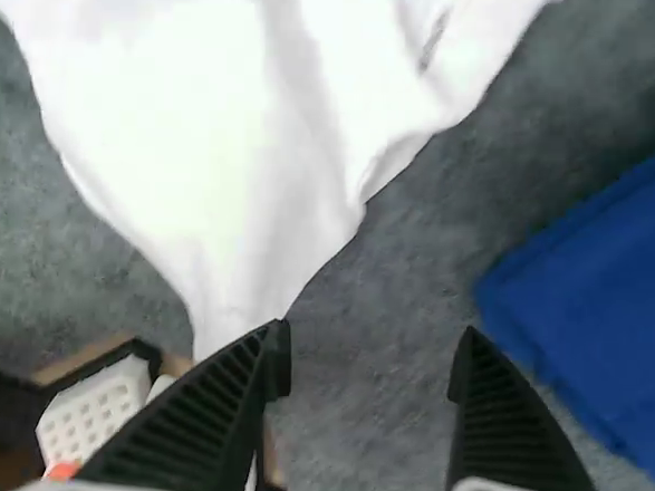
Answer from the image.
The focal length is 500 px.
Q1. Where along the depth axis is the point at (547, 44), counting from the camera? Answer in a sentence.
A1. I'd say 18.1 cm.

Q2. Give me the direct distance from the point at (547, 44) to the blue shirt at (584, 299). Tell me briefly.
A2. roughly 9.3 cm

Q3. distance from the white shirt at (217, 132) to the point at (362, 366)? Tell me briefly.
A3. Just about 12.7 cm.

